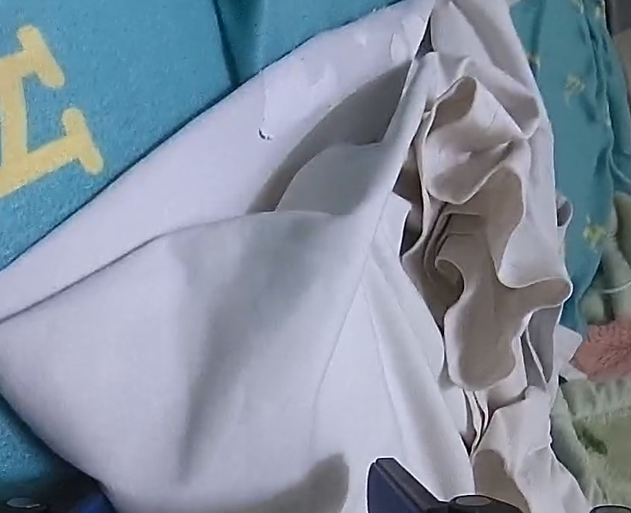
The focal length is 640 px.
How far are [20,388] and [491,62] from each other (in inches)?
11.45

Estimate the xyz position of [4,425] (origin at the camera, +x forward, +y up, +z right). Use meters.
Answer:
(0.136, -0.039, -0.073)

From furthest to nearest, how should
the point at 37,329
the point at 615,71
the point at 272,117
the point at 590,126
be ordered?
the point at 615,71 > the point at 590,126 > the point at 272,117 > the point at 37,329

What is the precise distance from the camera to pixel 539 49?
55.2cm

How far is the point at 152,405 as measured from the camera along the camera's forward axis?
0.140 metres

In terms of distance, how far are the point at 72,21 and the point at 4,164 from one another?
46 millimetres

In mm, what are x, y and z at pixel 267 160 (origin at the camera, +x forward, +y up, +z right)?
(203, 30, -15)

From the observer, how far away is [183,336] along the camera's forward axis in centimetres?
15.0

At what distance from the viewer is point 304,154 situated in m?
0.216

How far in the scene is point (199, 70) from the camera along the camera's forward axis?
19.6 cm

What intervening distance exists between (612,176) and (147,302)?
35.66 inches

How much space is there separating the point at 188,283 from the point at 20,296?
4.1 cm

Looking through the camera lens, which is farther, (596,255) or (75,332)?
(596,255)

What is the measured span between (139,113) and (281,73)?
0.056m

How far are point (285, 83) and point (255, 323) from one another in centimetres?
9.3

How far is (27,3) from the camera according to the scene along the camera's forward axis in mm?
145

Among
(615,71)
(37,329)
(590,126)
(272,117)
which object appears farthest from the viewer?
(615,71)

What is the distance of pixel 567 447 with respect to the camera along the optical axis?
1.708 ft

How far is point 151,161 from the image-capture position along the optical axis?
169mm

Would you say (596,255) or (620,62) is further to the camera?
(620,62)

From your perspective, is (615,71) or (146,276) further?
(615,71)

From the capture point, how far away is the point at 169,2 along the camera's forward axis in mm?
186

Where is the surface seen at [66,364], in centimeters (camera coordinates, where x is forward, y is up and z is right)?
(13.2, -2.3, -5.4)
